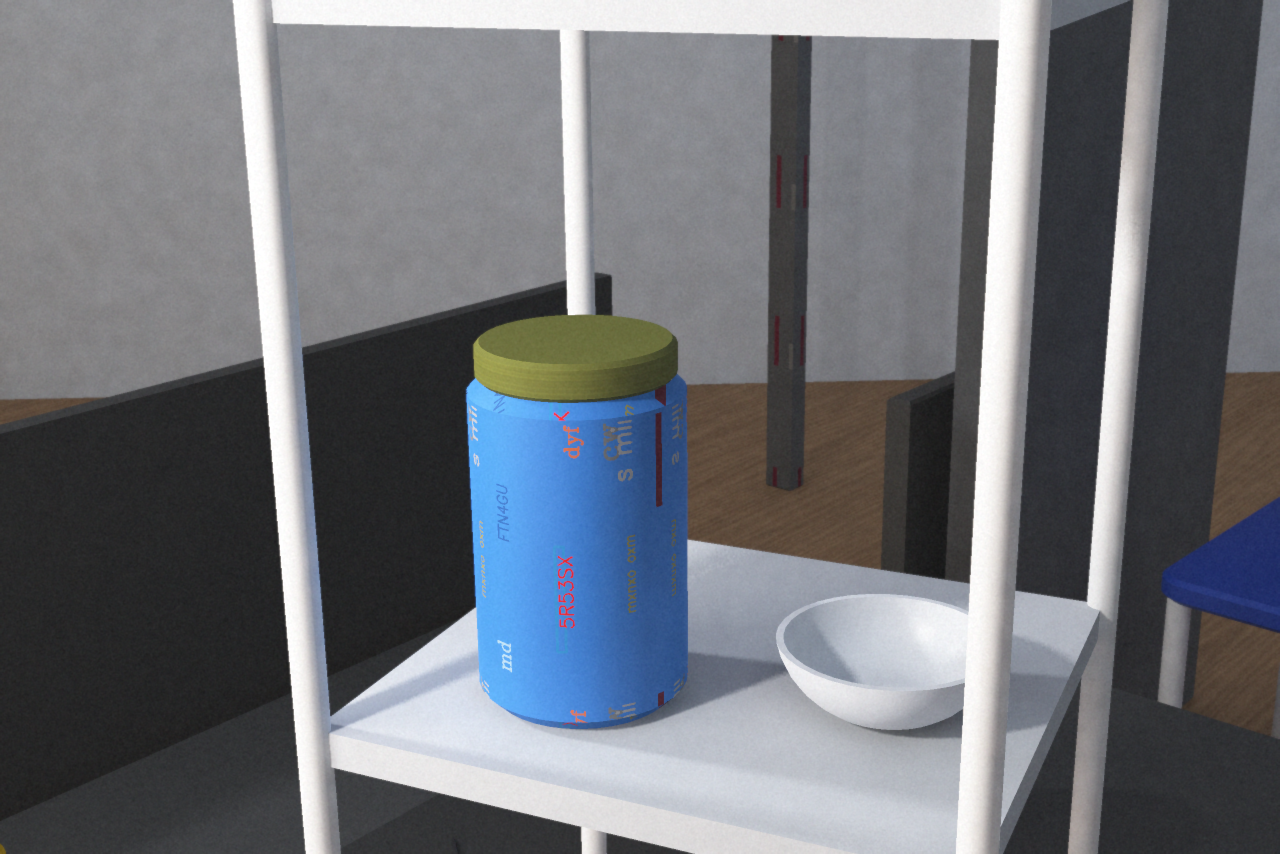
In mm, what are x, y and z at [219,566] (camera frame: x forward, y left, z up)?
(1321, 337, -112)

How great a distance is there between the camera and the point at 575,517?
2.027 ft

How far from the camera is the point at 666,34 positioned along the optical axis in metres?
4.070

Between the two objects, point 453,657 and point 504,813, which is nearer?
point 453,657

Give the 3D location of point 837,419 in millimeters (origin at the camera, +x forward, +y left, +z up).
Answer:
(4041, -484, 18)

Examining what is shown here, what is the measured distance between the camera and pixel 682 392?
0.637 m

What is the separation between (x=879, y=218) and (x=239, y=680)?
3112mm

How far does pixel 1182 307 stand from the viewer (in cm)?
228.4

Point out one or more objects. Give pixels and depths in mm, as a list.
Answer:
- jar (579, 518): 618 mm

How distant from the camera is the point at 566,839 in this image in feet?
3.717

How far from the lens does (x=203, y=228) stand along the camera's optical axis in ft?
13.697

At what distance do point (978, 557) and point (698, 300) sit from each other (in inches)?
149.14

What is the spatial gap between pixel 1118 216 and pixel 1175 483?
5.868 feet

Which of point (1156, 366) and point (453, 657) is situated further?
point (1156, 366)

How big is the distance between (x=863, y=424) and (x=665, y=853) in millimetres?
2948

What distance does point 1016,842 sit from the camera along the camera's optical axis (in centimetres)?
112.6

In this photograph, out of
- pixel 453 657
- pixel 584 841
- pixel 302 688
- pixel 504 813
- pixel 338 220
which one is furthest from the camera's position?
pixel 338 220

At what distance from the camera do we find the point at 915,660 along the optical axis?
2.258 feet
